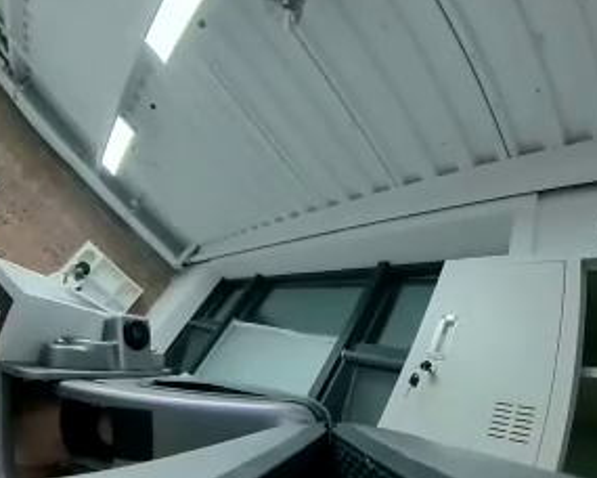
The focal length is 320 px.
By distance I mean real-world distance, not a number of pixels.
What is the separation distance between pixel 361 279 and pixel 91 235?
3.680 m

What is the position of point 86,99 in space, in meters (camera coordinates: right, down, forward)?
(-2.346, -1.550, 3.115)

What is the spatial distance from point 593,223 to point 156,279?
4757mm

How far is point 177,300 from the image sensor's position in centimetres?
377.7

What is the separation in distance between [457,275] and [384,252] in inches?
56.62

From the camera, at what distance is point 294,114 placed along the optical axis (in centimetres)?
204.5

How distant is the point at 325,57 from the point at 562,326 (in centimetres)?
170.1

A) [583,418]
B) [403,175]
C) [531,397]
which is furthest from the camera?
[403,175]

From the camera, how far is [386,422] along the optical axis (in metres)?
0.525

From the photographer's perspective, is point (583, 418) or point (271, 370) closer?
point (583, 418)

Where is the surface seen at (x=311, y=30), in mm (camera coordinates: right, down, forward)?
(44, -1122, 1560)

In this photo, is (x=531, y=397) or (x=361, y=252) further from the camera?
(x=361, y=252)

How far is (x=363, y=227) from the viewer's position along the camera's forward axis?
2.124 meters

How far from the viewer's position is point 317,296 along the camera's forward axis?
2.579 m

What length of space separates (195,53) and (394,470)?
255.0 cm

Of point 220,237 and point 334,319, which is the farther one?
point 220,237

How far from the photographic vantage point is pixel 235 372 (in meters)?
2.452

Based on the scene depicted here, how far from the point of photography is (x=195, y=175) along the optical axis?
322.1 centimetres

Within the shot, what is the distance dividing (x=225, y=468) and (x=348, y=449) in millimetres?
40

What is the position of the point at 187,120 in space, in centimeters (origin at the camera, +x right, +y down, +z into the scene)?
(-96.9, -102.6, 265.9)

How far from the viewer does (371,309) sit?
1.954 meters

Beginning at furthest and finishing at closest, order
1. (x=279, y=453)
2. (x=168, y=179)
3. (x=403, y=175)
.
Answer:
(x=168, y=179), (x=403, y=175), (x=279, y=453)

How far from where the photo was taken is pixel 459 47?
122.4cm
